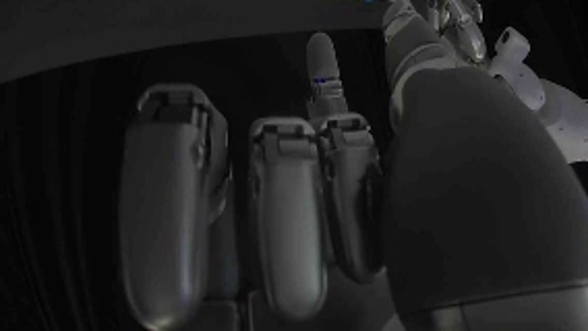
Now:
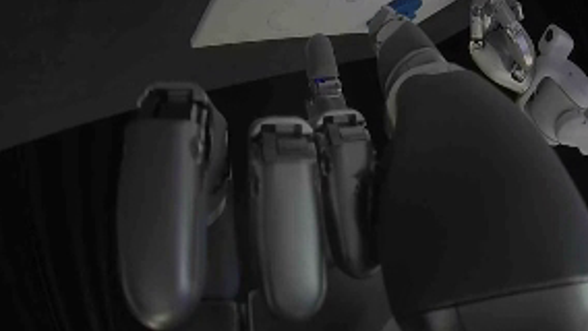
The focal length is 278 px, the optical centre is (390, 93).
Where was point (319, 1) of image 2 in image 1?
out of view
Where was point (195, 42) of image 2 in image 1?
out of view
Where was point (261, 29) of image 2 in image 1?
out of view
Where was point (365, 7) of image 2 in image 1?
out of view
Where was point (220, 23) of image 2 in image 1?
out of view
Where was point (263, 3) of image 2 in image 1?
out of view
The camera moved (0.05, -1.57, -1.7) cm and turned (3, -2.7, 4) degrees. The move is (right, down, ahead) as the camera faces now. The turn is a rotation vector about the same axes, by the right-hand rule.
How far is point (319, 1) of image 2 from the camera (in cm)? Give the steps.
Same point in image 1: out of view, so can't triangulate
Estimated depth: about 25.5 cm
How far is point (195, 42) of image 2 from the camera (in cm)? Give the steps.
Same point in image 1: out of view, so can't triangulate
Estimated depth: about 20.9 cm
